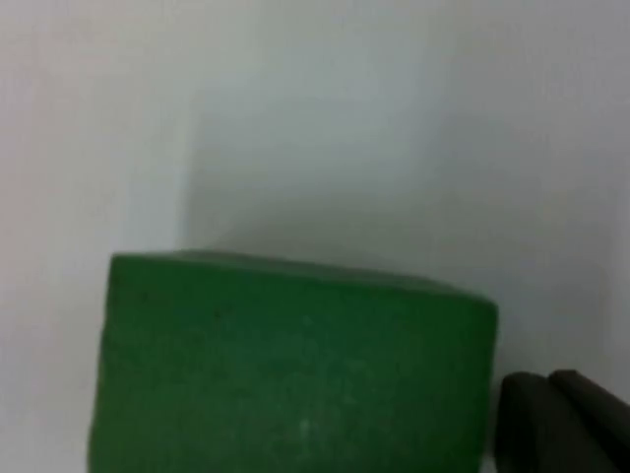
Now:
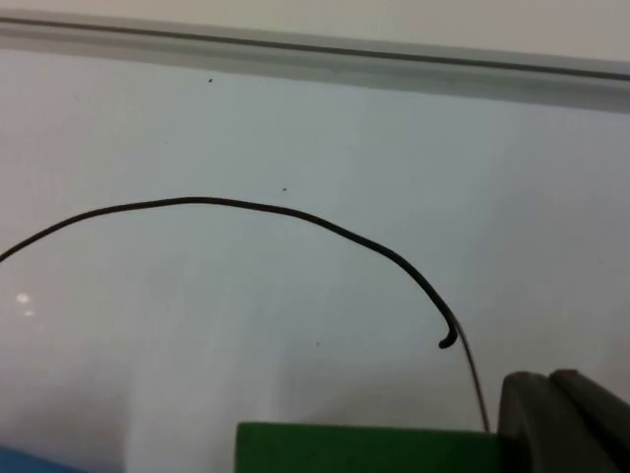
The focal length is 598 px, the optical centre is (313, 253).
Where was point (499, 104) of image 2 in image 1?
out of view
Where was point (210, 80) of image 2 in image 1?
out of view
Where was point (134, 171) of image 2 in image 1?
out of view
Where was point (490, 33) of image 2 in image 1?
out of view
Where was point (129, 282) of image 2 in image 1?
out of view
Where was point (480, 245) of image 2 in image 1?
out of view
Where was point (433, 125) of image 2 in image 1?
out of view
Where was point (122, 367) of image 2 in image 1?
out of view
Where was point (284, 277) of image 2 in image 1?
out of view
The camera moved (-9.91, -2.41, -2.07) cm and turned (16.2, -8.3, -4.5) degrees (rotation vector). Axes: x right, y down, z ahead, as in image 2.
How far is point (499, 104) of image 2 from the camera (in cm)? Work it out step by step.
Same point in image 1: out of view, so can't triangulate
Estimated depth ≈ 19.3 cm
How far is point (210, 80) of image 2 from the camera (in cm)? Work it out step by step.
Same point in image 1: out of view, so can't triangulate
Estimated depth ≈ 21.4 cm
